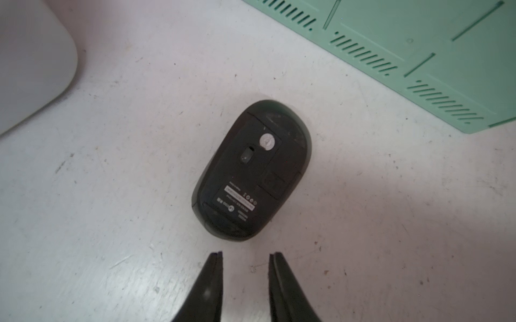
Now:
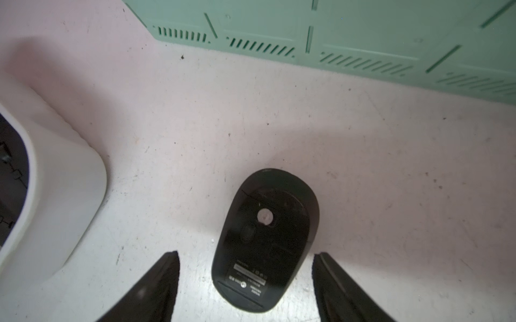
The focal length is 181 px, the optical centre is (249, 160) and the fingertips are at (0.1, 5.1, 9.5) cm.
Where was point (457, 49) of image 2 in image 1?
[431, 57]
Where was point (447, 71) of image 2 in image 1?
[417, 78]
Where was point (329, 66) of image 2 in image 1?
[336, 49]
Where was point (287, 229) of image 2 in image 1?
[285, 157]
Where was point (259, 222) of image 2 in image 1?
[260, 146]
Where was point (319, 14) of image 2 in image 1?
out of view
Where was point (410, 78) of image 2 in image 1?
[391, 79]
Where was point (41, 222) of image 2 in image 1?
out of view
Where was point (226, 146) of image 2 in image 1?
[230, 84]
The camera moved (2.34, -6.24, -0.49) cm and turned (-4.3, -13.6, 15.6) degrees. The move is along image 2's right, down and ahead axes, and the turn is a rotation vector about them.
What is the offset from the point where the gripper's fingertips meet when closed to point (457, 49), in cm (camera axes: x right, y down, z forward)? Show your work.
In image 1: (431, 57)
Lens distortion: small
Corrected for the turn = (431, 57) rotated by (4.3, 13.6, -15.6) degrees = (508, -75)
Shift in y = -75 - 49 = -124 px
Pixels from centre = -75 - 160 = -235 px
Depth = (focal length · move down - pixels from centre · move ahead) / shift = (181 · (-6.24) - (-235) · (-0.49)) / (-124) = (-1129.44 - 115.15) / (-124) = -1244.59 / (-124) = 10.0 cm
Right of the camera ≈ 11.5 cm
Down from the camera ≈ -5.8 cm
From the fingertips = (right, down, depth) - fingertips = (11.5, -5.8, 10.0) - (0.1, 5.1, 9.5) = (11.4, -10.9, 0.5) cm
Between the fingers? no
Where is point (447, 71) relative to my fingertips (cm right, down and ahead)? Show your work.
In image 1: (417, 78)
Lens distortion: small
Corrected for the turn = (417, 78) rotated by (4.3, 13.6, -15.6) degrees = (490, -34)
Shift in y = -34 - 71 = -105 px
Pixels from centre = -34 - 160 = -194 px
Depth = (focal length · move down - pixels from centre · move ahead) / shift = (181 · (-6.24) - (-194) · (-0.49)) / (-105) = (-1129.44 - 95.06) / (-105) = -1224.5 / (-105) = 11.7 cm
Right of the camera ≈ 12.9 cm
Down from the camera ≈ -5.4 cm
From the fingertips = (right, down, depth) - fingertips = (12.9, -5.4, 11.7) - (0.1, 5.1, 9.5) = (12.8, -10.5, 2.2) cm
Between the fingers? no
